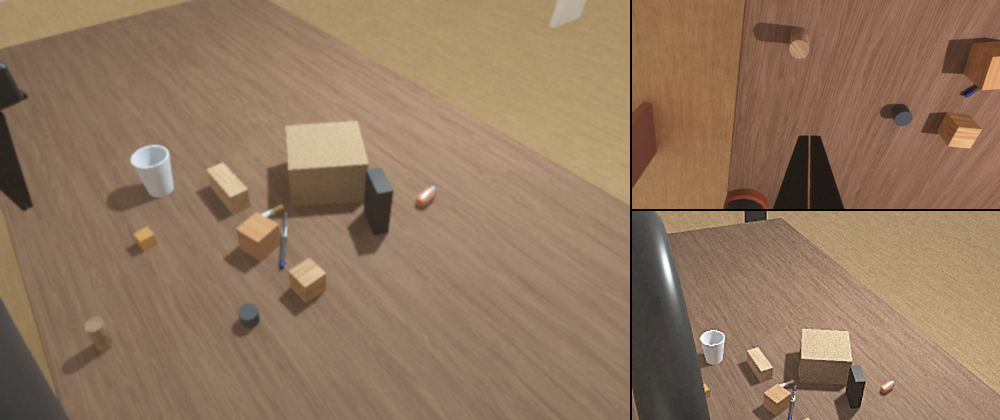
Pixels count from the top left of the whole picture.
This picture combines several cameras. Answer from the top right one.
Relative to the camera, the cap at (x=901, y=115) sits at a depth of 16.4 inches.
From the viewpoint of this photo, the block at (x=984, y=65) is 13.9 inches away.
The distance from the camera to the cube at (x=959, y=130) comes out to 16.3 inches.
In this image, the depth of the surface at (x=654, y=44) is roughly 47.6 inches.
In the depth comparison of the cylinder at (x=799, y=43) and the surface at (x=975, y=137), the closer one is the cylinder at (x=799, y=43).
